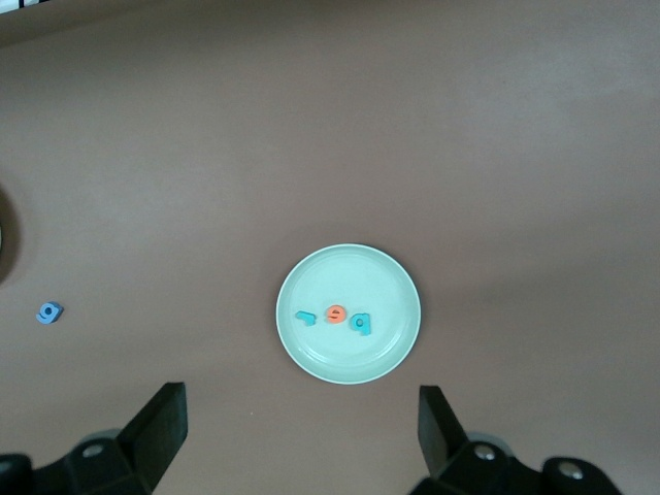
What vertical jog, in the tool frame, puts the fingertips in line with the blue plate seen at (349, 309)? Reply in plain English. The up/down offset of the blue plate seen at (349, 309) from the tool axis, in the gripper's frame, is 2.9in down.
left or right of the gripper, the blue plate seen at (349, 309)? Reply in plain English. Measured against the claw, the blue plate seen at (349, 309) lies right.
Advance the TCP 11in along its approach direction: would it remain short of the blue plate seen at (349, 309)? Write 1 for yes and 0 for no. 1
